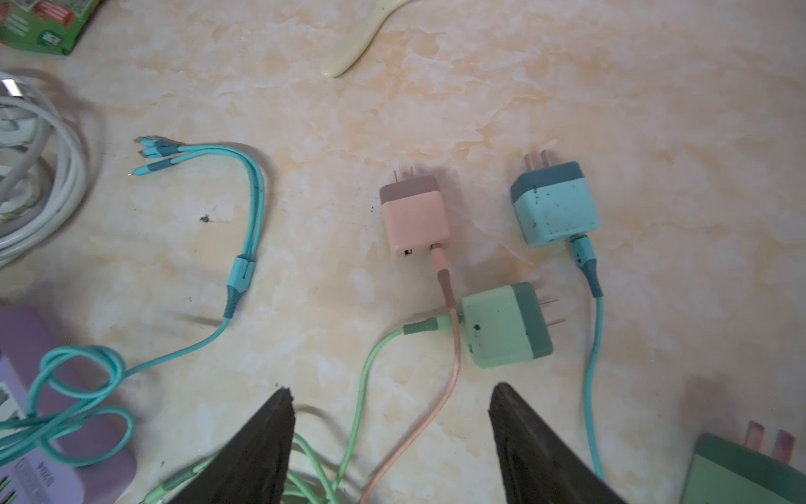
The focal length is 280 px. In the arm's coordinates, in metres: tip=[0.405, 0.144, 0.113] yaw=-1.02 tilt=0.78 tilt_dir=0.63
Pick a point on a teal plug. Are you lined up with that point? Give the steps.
Teal plug: pixel (552, 200)
Where the gripper would land if lowered straight down: (400, 368)
Gap right in the image ≈ 0.101 m
Gap up in the image ≈ 0.096 m
Image right, in the arm's axes = (cos(yaw), sin(yaw)) = (cos(-1.02), sin(-1.02)) = (0.523, -0.852)
Image up, in the arm's axes = (-sin(yaw), cos(yaw)) = (0.852, 0.523)
Move = gap right × image right + gap up × image up = 0.101 × (0.523, -0.852) + 0.096 × (0.852, 0.523) = (0.135, -0.036) m
Target = tip + move = (0.405, 0.144) + (0.135, -0.036) = (0.540, 0.108) m
Length of the move = √(0.135² + (-0.036)²) = 0.140 m
Lined up (within 0.02 m)? 0.140 ≥ 0.02, so no
